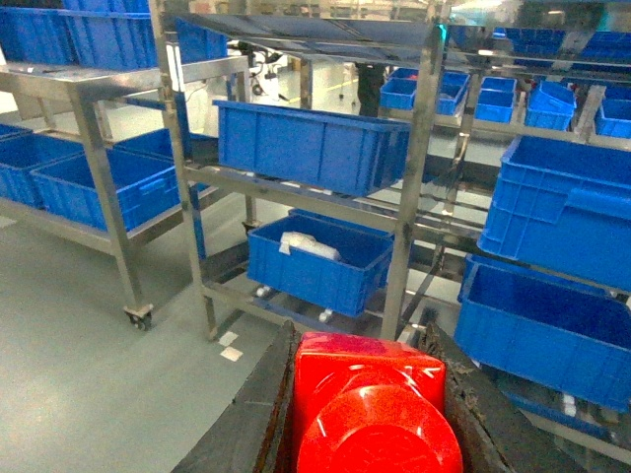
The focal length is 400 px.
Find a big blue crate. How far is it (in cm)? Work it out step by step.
Location: (351, 155)
Edge pixels: (303, 182), (312, 111)
Span in the image = √((312 - 303)² + (182 - 111)²) = 72 px
Physical span ≈ 17.4 cm
Distance from the camera = focal length × physical span / span in the image = 400 × 17.4 / 72 = 96.7 cm
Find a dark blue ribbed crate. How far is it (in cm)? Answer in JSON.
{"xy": [562, 337], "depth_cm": 95.2}
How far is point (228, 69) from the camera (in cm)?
155.2
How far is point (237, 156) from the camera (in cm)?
107.8
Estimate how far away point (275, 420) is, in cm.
6.6
